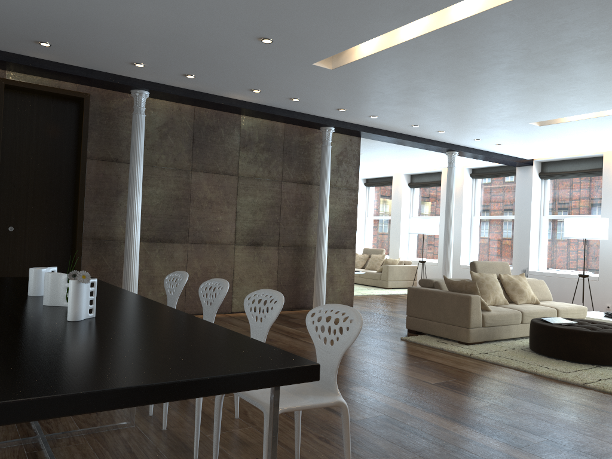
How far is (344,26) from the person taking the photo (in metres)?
4.58

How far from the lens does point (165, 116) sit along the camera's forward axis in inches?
280

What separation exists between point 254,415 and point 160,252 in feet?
13.5

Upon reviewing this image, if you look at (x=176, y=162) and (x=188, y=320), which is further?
(x=176, y=162)

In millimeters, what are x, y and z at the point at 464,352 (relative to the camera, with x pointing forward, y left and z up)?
(5626, -1684, -1304)

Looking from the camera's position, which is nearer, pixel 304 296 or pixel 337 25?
pixel 337 25

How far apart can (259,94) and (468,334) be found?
3948mm

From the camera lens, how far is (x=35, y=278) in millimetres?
3208

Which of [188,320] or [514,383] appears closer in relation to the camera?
[188,320]

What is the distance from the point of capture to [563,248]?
35.7ft

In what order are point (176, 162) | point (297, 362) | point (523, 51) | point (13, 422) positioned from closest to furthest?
point (13, 422)
point (297, 362)
point (523, 51)
point (176, 162)

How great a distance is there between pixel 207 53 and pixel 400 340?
3841mm

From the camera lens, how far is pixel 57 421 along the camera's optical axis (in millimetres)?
3158

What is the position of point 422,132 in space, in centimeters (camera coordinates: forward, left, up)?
(888, -195, 162)

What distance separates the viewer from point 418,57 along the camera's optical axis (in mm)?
5248

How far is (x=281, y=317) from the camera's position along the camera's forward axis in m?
7.56

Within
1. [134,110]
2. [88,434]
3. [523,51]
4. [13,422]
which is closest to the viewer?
[13,422]

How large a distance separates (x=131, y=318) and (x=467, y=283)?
14.8 ft

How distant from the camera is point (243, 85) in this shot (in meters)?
6.53

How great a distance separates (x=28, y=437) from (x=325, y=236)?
5.81 m

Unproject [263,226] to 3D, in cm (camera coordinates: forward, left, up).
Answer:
(799, 64, 4)

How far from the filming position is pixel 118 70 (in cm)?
615

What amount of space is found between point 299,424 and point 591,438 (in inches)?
75.0
